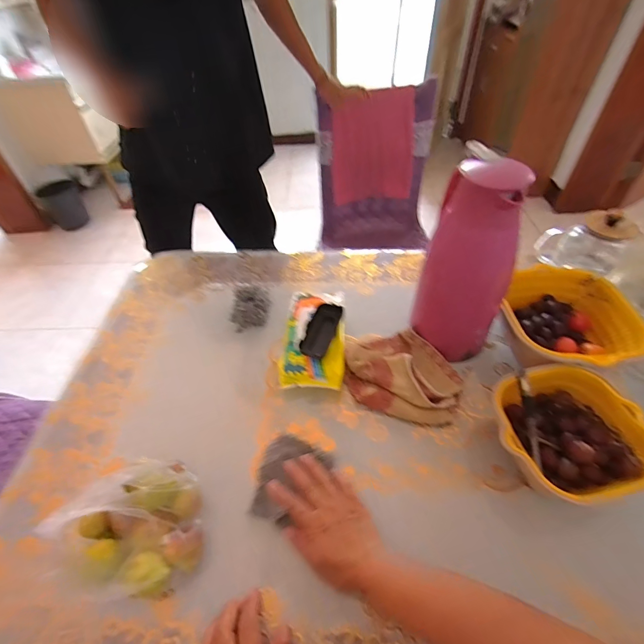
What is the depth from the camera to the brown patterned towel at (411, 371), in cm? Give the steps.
Opposite edges: (344, 380), (463, 380)
Real size parallel to the image plane ≈ 19.9 cm
Size in pixels = 463 - 344 = 119 px
Focal length ≈ 360 px
Depth = focal length · real size / size in pixels = 360 · 19.9 / 119 = 60.2 cm
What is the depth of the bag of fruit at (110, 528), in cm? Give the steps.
Opposite edges: (36, 528), (202, 528)
Real size parallel to the image plane ≈ 18.9 cm
Size in pixels = 202 - 36 = 166 px
Depth = focal length · real size / size in pixels = 360 · 18.9 / 166 = 41.0 cm
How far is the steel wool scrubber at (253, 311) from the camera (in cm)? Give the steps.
Opposite edges: (244, 284), (244, 331)
Real size parallel to the image plane ≈ 9.0 cm
Size in pixels = 331 - 284 = 47 px
Depth = focal length · real size / size in pixels = 360 · 9.0 / 47 = 68.9 cm
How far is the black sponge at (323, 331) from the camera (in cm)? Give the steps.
Opposite edges: (333, 303), (312, 358)
Real size parallel to the image plane ≈ 10.0 cm
Size in pixels = √((333 - 312)² + (358 - 303)²) = 59 px
Depth = focal length · real size / size in pixels = 360 · 10.0 / 59 = 61.0 cm
